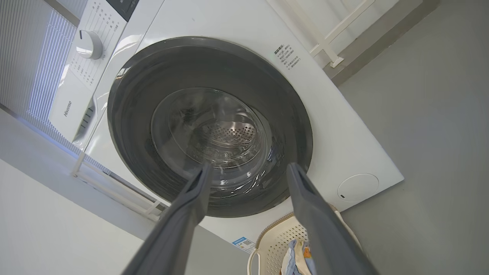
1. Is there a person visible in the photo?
No, there is not.
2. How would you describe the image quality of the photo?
Slightly hazy, with muted contrast.
3. Jaw opening for the control dial @ (89, 44) (cm)? Round it. Answer in JSON.
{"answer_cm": 5}
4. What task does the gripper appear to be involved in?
It appears to be doing laundry at a front-loading washing machine.
